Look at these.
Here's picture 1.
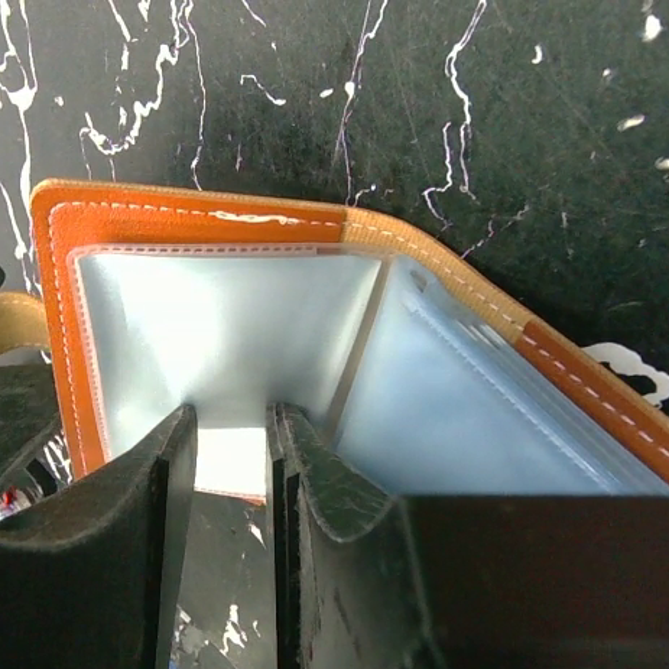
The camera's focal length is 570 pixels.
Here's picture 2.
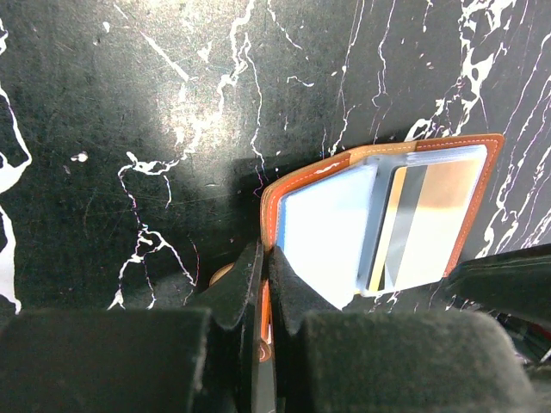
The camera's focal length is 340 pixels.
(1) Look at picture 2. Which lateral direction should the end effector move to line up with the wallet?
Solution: Right.
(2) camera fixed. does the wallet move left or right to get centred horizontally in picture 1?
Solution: Right.
